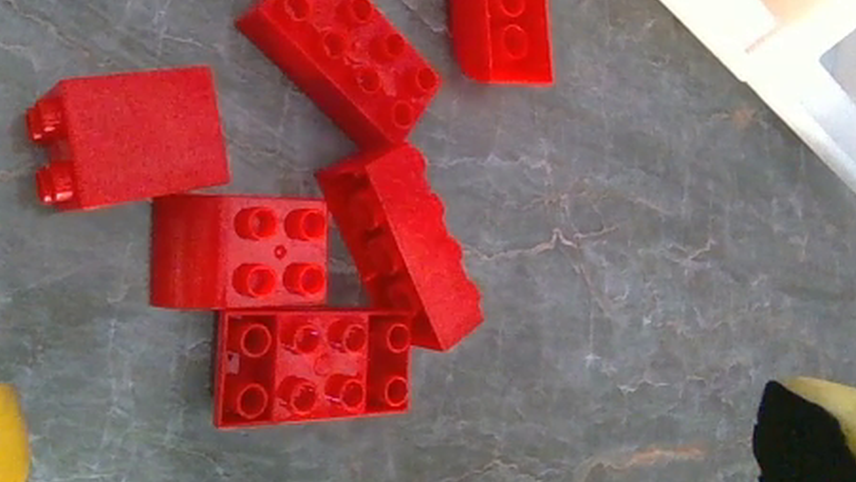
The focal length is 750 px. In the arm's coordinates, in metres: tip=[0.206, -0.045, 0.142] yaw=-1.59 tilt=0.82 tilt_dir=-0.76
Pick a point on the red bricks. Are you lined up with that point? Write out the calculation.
Red bricks: at (329, 167)
Going straight down, the gripper lands at: (103, 320)
Offset right in the picture ≈ 0.068 m
Offset up in the picture ≈ 0.043 m
Picture right, in the arm's axes = (cos(yaw), sin(yaw)) = (cos(-1.59), sin(-1.59)) = (-0.019, -1.000)
Picture up, in the arm's axes = (-sin(yaw), cos(yaw)) = (1.000, -0.019)
Move = offset right * picture right + offset up * picture up = 0.068 * (-0.019, -1.000) + 0.043 * (1.000, -0.019) = (0.042, -0.069) m
Target = tip + move = (0.206, -0.045) + (0.042, -0.069) = (0.248, -0.114) m
Length of the move = sqrt(0.042^2 + (-0.069)^2) = 0.081 m
Lined up (within 0.02 m)? 0.081 >= 0.02, so no
